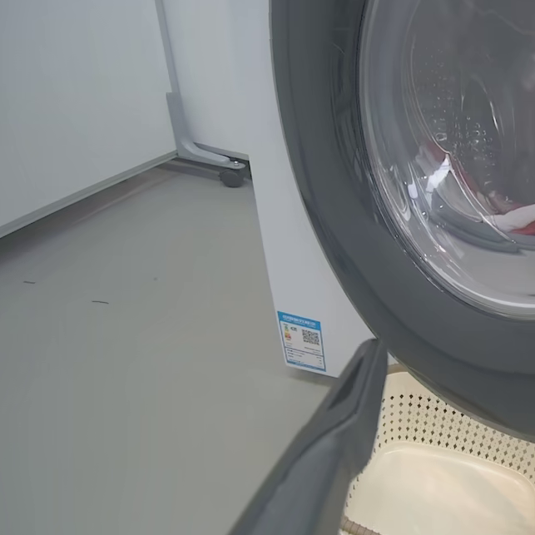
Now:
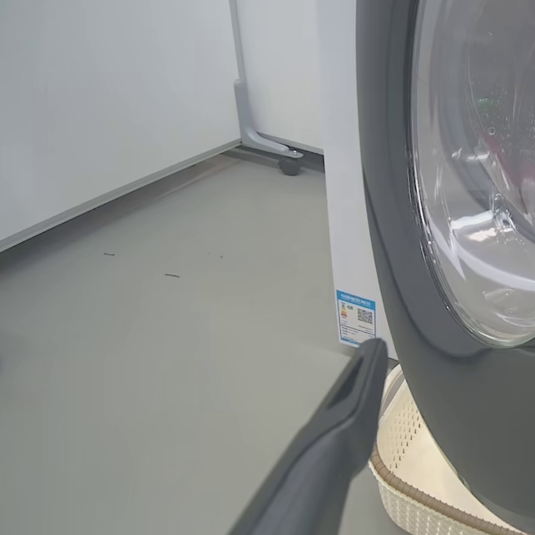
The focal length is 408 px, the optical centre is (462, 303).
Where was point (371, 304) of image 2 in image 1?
[316, 324]
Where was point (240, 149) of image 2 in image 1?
[177, 161]
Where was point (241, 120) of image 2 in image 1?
[176, 131]
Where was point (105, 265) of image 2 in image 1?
[23, 296]
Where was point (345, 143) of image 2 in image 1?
[275, 156]
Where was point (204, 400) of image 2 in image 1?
[136, 440]
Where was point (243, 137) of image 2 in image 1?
[179, 149]
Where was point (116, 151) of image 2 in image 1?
[36, 169]
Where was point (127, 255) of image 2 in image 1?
[49, 282]
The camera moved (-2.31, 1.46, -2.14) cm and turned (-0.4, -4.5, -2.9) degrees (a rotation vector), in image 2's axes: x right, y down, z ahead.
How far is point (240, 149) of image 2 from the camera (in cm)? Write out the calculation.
In image 1: (177, 161)
Lens distortion: too large to triangulate
Estimated depth ≈ 106.0 cm
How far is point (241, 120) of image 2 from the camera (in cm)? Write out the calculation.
In image 1: (176, 131)
Lens distortion: too large to triangulate
Estimated depth ≈ 109.9 cm
